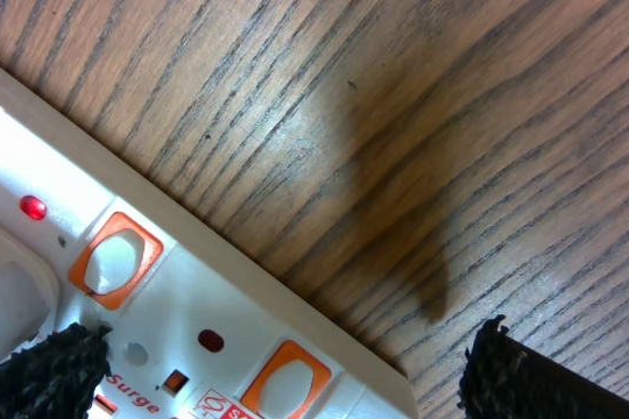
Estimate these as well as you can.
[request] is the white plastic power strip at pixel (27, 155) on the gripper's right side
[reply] no
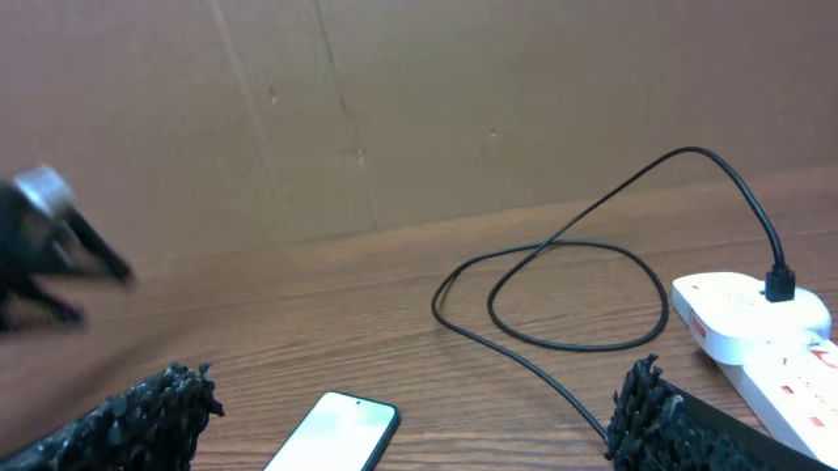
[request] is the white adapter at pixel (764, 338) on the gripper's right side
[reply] yes
